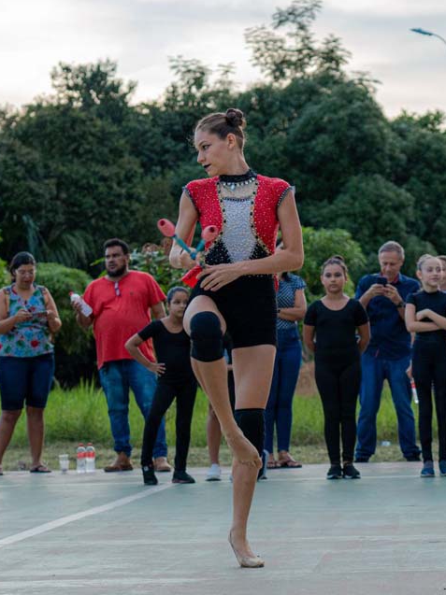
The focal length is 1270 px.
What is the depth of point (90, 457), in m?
12.383
